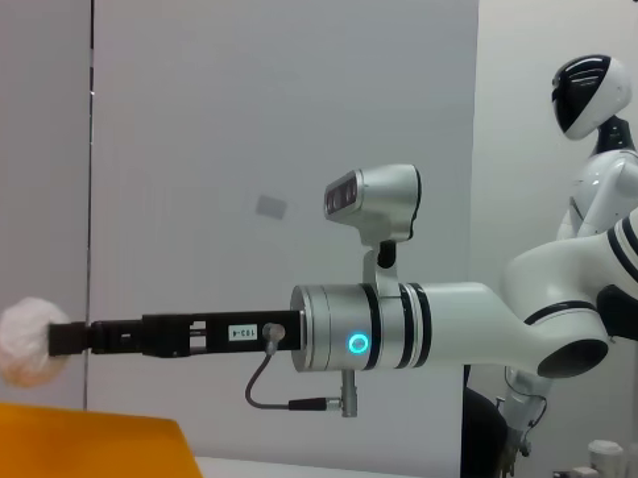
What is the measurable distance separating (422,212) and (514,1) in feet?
6.26

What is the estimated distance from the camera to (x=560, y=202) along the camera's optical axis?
8.145 ft

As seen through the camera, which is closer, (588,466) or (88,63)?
(88,63)

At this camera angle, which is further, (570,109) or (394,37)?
(570,109)

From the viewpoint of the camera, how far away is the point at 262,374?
0.83 metres

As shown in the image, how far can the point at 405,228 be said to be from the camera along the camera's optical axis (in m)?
0.55

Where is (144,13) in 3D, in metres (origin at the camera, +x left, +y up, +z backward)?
(0.178, 0.230, -0.832)

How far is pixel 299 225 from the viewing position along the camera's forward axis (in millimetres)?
819

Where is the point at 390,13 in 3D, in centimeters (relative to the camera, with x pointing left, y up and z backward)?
(-7.1, 22.2, -79.7)

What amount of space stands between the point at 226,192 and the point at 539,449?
5.875 ft

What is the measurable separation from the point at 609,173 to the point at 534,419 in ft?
1.99

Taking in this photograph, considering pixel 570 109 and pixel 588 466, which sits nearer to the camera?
pixel 570 109

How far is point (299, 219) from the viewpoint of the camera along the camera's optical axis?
819mm

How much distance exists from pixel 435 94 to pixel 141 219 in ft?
1.07

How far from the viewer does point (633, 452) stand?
201.2 centimetres

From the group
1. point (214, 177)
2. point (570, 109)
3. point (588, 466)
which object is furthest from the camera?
point (588, 466)

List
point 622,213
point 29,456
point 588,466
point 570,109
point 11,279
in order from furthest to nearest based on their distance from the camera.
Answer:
point 588,466, point 570,109, point 622,213, point 11,279, point 29,456

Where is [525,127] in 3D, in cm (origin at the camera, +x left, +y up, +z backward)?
(-64.3, 35.0, -250.4)

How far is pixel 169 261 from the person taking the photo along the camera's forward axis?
84.0 centimetres

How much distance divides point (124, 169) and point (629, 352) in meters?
1.84

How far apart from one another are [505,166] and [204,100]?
182.1cm

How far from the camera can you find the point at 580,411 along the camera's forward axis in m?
2.30

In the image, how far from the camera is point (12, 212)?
0.73m
